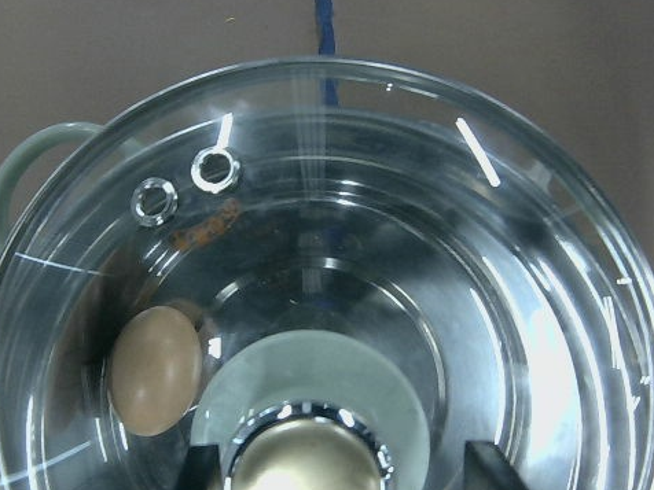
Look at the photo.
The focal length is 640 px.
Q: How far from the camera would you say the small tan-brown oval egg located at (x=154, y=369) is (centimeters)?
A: 28.2 centimeters
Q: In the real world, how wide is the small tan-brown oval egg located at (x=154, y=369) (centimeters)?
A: 4.0 centimeters
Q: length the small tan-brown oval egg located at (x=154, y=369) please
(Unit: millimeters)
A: 57 millimeters
